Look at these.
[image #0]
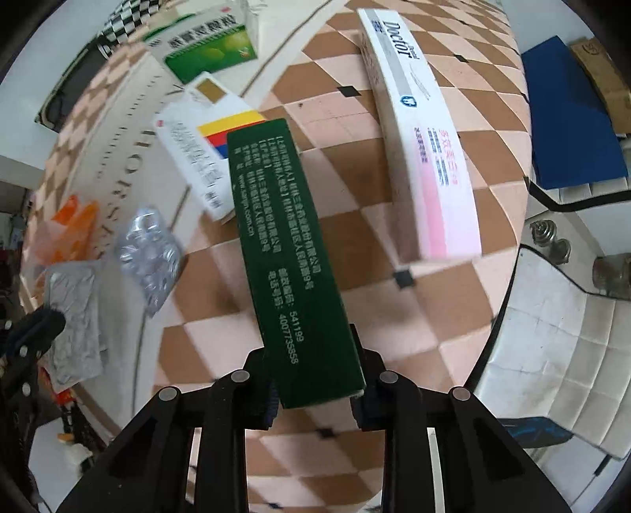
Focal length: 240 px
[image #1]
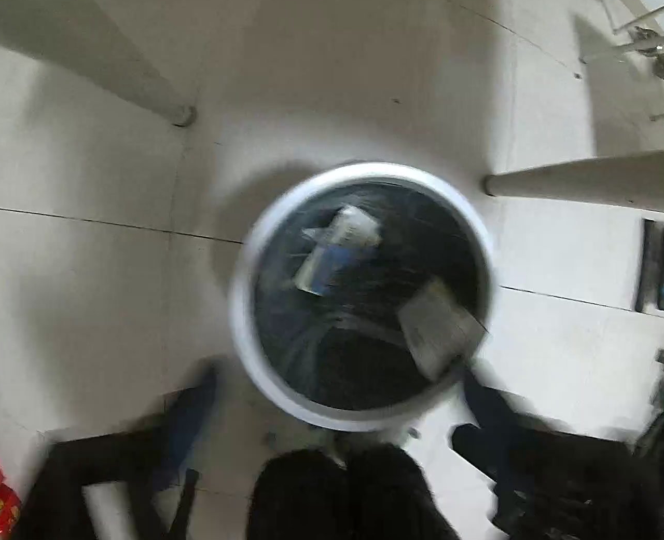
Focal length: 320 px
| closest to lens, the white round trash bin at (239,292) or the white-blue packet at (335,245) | white round trash bin |
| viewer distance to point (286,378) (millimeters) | 292 |
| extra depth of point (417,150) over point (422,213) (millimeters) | 198 |
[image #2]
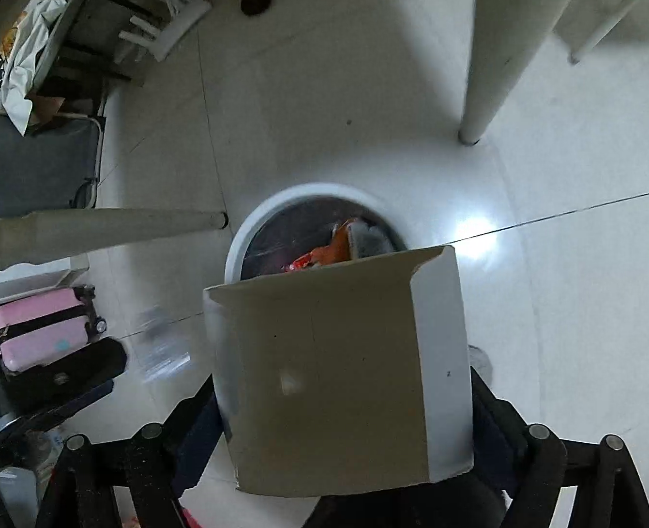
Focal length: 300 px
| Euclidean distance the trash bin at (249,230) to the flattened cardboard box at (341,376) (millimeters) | 282 |
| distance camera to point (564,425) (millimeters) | 439 |
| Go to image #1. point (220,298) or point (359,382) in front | point (359,382) |
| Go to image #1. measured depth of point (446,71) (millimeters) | 486 |
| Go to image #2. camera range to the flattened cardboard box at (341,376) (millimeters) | 89 |
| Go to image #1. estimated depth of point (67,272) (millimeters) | 455 |
